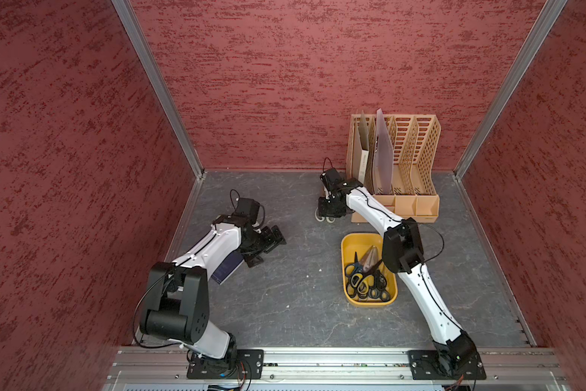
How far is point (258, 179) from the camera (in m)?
1.210
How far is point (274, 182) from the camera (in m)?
1.197
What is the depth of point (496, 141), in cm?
102.9
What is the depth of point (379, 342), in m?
0.795
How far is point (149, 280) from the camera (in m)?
0.456
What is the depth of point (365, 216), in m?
0.762
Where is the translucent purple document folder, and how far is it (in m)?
(383, 179), 1.190 m
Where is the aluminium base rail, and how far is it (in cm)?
(294, 363), 77.2 cm
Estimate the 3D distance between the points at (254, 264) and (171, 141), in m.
0.597
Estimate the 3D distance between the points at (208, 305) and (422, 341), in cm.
63.8
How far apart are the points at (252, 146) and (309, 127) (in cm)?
26.9
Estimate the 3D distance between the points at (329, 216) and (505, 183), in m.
0.646
